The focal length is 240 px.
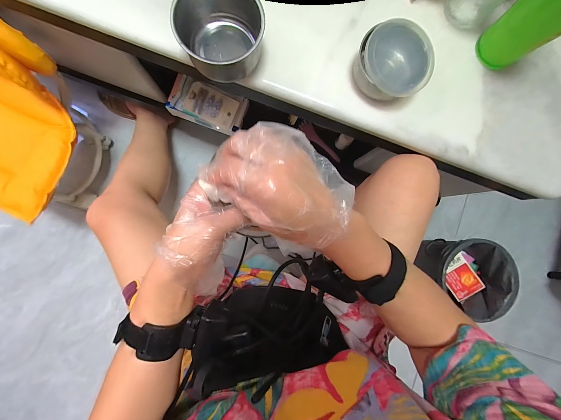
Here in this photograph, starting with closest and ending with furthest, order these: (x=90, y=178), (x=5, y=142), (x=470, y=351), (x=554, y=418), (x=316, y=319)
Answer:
(x=554, y=418)
(x=470, y=351)
(x=316, y=319)
(x=5, y=142)
(x=90, y=178)

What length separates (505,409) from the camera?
0.176 meters

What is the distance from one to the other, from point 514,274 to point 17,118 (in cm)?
125.4

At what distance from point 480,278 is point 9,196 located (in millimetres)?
1176

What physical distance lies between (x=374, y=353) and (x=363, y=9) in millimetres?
546

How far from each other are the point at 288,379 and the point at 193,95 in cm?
58.5

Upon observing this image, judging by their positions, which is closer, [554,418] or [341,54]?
[554,418]

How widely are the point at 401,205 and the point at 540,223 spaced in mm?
927

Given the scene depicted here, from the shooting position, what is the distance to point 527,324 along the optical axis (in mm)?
845

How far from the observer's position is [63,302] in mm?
748

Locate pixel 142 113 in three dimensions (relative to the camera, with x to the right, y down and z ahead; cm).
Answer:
(-38.2, -26.7, 66.1)

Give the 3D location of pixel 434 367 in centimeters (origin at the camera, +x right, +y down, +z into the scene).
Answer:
(14.8, 15.2, 23.0)

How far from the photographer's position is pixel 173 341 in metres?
0.241

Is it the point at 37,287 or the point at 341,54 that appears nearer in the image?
the point at 341,54

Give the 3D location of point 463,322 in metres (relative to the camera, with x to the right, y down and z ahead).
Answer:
(0.187, 0.115, 0.243)

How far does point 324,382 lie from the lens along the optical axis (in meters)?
0.241

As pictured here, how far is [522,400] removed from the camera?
177mm

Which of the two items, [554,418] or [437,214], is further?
[437,214]

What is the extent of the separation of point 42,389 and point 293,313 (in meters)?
0.943

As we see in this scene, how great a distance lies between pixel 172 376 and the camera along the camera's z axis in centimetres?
25.3

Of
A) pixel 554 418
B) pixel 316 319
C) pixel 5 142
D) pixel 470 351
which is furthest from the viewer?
pixel 5 142

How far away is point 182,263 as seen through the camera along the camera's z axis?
8.32 inches

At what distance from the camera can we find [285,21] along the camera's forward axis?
0.356m
